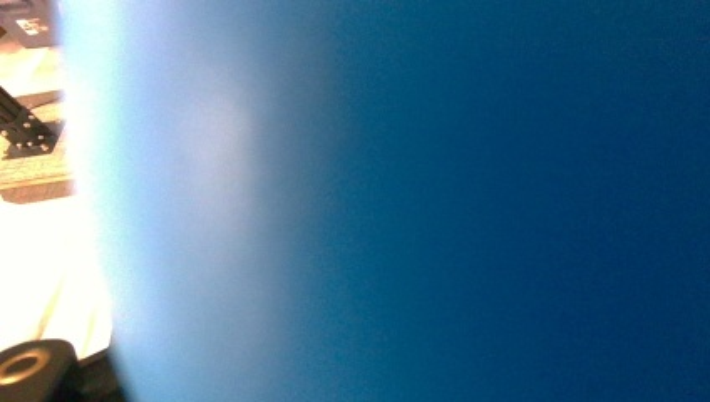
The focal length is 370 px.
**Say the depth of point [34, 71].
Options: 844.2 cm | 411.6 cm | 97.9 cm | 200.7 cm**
200.7 cm

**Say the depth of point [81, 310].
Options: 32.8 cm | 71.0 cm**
32.8 cm

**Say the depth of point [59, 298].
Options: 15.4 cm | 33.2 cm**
33.2 cm

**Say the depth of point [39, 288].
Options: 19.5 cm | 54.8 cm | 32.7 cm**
32.7 cm

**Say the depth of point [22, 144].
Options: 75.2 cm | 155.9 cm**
155.9 cm

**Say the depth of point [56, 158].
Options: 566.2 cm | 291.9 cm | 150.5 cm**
150.5 cm

